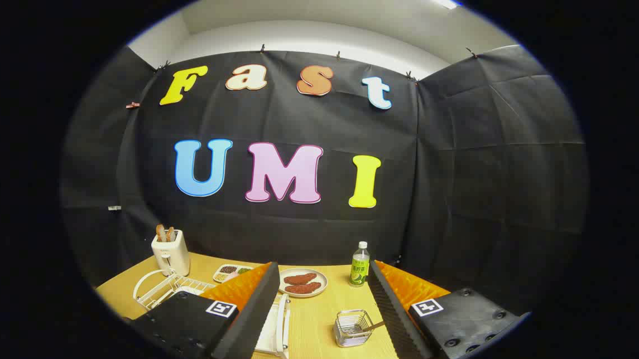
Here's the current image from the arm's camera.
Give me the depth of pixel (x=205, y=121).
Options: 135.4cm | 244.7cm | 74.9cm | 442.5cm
74.9cm
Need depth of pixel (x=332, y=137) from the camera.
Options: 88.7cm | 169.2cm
88.7cm
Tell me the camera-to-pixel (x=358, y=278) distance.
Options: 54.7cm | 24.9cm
54.7cm
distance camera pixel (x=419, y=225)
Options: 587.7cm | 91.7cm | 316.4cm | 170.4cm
91.7cm
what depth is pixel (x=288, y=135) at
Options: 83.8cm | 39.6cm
83.8cm
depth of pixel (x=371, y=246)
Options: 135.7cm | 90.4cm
90.4cm
